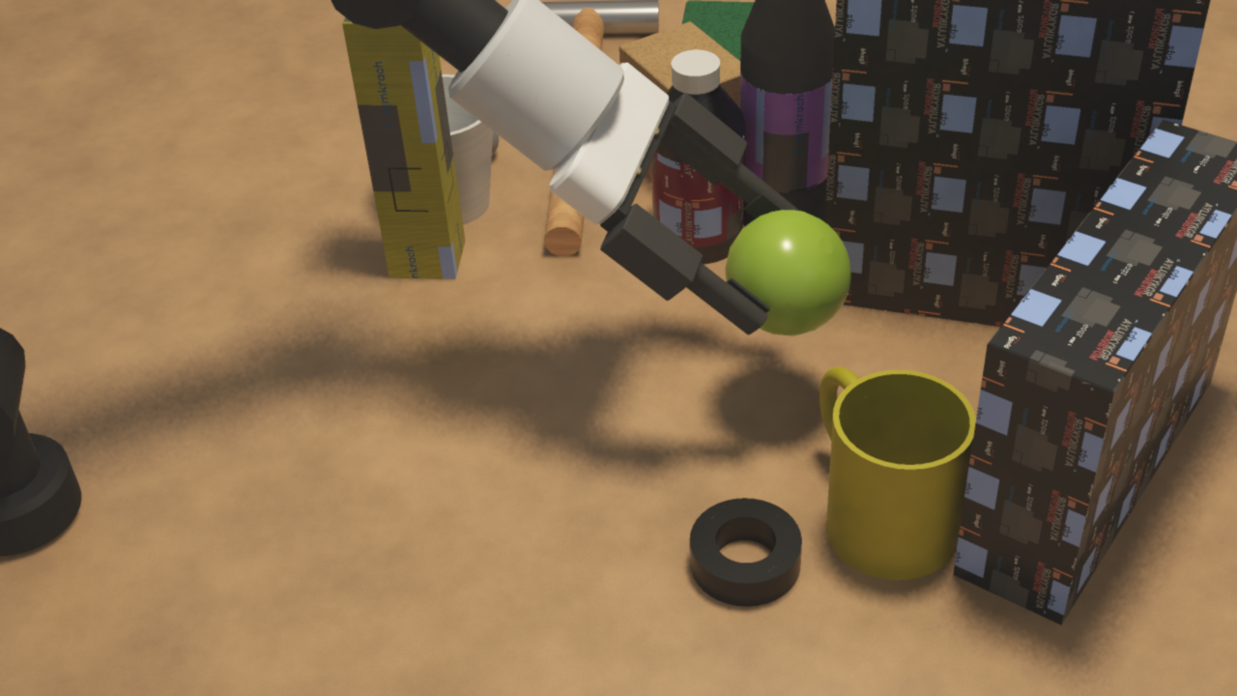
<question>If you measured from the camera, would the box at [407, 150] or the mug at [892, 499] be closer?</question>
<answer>The mug.</answer>
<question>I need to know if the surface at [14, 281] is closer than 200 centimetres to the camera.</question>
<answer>Yes.</answer>
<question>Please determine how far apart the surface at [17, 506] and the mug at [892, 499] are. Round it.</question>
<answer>47 centimetres.</answer>
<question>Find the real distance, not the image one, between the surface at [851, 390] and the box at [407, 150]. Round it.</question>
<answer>33 centimetres.</answer>
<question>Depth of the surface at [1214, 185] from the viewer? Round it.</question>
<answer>80 centimetres.</answer>
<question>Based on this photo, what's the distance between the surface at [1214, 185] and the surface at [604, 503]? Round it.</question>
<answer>36 centimetres.</answer>
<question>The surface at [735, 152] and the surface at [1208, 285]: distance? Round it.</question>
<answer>26 centimetres.</answer>
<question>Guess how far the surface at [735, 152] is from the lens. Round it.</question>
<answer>88 centimetres.</answer>
